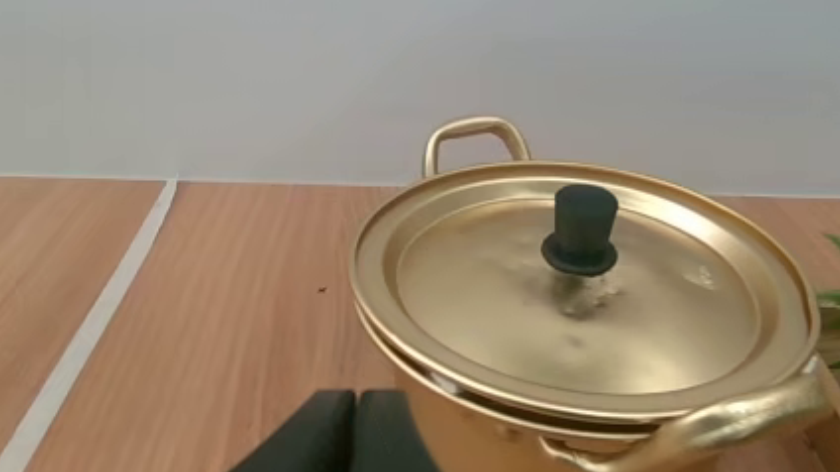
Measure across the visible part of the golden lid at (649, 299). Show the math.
Physical span ≈ 16.4 cm
Edges: (353, 262), (817, 321)
Span in pixels = √((817 - 353)² + (321 - 262)²) = 468 px
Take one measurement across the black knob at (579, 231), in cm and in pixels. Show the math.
Physical span ≈ 3.2 cm
Edges: (579, 185), (579, 274)
Span in pixels = 274 - 185 = 89 px
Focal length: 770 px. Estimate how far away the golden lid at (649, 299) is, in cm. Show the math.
Depth = focal length × physical span / span in pixels = 770 × 16.4 / 468 = 27.0 cm
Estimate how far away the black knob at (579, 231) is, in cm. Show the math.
Depth = focal length × physical span / span in pixels = 770 × 3.2 / 89 = 27.7 cm
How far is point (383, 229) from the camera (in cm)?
30.8
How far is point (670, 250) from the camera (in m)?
0.304
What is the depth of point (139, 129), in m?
0.474
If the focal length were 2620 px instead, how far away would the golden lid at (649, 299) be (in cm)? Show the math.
Depth = focal length × physical span / span in pixels = 2620 × 16.4 / 468 = 91.8 cm
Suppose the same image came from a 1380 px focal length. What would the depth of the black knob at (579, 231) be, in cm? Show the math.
Depth = focal length × physical span / span in pixels = 1380 × 3.2 / 89 = 49.6 cm
